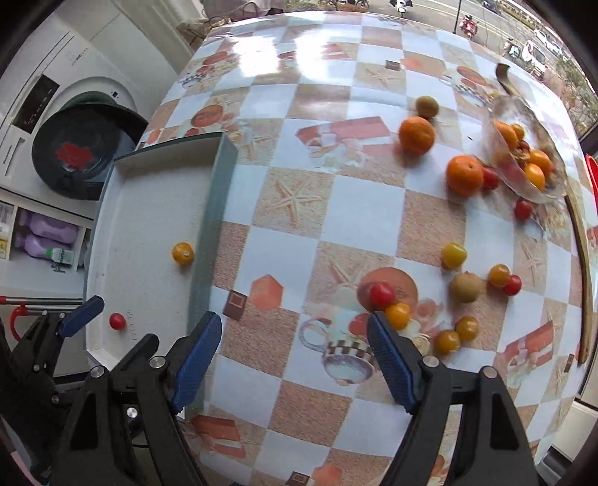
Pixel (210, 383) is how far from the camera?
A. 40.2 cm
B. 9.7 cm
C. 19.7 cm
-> C.
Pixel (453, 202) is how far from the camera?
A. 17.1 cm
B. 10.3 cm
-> A.
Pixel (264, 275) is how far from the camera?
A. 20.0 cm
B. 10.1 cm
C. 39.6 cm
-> A.
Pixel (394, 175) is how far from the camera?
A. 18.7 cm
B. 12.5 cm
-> A.
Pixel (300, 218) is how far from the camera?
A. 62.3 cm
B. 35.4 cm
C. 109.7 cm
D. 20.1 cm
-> D.
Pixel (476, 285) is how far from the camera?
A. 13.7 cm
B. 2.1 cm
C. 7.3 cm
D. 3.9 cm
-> A.
